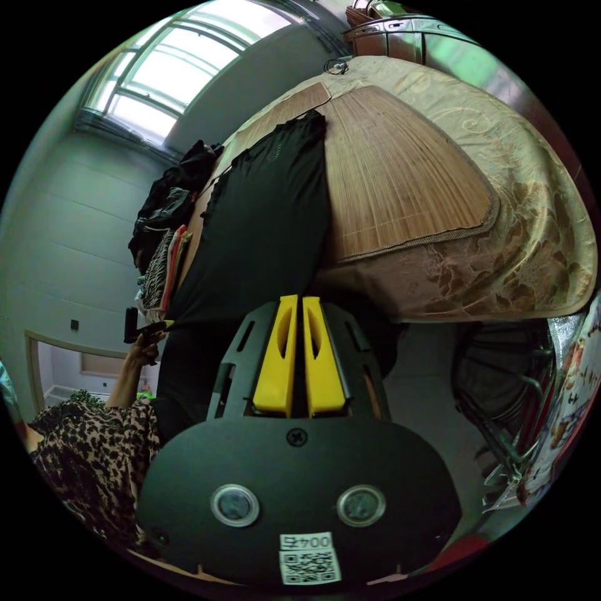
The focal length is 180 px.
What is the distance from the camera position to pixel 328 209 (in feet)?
1.129

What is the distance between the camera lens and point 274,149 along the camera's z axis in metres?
0.578

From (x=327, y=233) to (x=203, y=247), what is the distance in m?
0.620

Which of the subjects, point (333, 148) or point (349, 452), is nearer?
point (349, 452)

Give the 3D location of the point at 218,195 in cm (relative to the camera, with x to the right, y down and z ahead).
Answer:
(-46.0, -60.3, 79.5)

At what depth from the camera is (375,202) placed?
282mm

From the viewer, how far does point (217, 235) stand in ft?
2.077

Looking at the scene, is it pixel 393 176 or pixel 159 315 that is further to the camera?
pixel 159 315

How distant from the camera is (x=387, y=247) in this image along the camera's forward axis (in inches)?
10.01

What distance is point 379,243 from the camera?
10.38 inches

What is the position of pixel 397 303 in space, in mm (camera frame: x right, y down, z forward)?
(191, -4, 322)

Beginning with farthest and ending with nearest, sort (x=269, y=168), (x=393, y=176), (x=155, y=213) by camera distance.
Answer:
(x=155, y=213) → (x=269, y=168) → (x=393, y=176)

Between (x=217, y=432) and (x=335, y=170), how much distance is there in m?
0.513

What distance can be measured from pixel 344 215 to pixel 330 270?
12.1 cm

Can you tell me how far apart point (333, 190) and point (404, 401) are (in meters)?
0.941

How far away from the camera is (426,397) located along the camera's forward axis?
0.657 metres

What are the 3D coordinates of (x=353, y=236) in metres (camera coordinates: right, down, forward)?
(0.094, -0.124, 0.298)

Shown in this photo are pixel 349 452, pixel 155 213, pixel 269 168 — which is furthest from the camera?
pixel 155 213

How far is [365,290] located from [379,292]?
0.029 meters

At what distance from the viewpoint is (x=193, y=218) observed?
102.7 centimetres

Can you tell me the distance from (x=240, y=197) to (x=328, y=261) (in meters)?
0.544

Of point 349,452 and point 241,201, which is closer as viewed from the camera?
point 349,452

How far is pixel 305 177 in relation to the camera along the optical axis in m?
0.413
